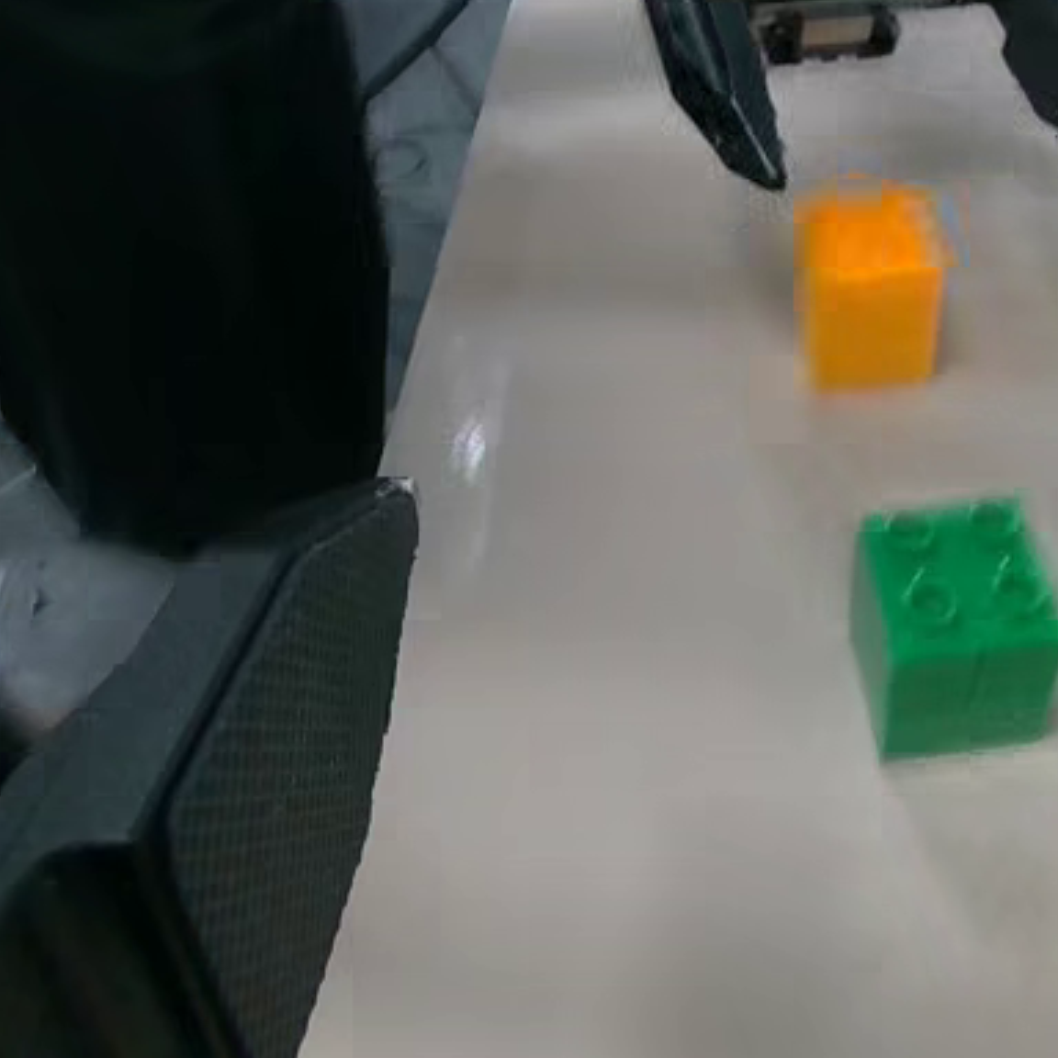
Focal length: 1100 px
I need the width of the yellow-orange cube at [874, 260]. 3 cm.
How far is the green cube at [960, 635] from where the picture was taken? 18 cm.
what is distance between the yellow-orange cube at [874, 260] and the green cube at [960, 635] 10 cm.
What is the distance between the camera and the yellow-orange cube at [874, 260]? 24 cm.
